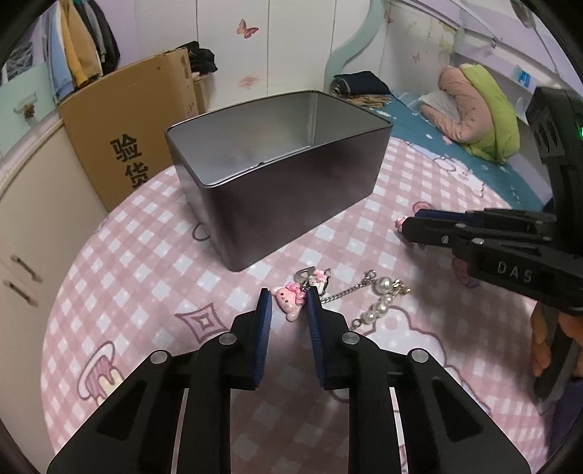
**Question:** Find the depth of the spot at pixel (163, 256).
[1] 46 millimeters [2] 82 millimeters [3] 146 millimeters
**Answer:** 3

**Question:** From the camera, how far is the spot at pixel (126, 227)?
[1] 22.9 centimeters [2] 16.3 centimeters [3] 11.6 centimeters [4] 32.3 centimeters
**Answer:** 2

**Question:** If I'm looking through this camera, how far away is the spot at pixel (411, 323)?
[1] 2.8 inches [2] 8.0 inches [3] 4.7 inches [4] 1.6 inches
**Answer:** 3

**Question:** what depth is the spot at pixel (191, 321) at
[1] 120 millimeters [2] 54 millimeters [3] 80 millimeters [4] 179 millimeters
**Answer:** 1

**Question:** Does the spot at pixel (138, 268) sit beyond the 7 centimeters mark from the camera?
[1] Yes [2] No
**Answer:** 1

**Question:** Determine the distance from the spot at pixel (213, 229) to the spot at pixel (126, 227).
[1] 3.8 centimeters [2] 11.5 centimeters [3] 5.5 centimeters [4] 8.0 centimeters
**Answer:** 2

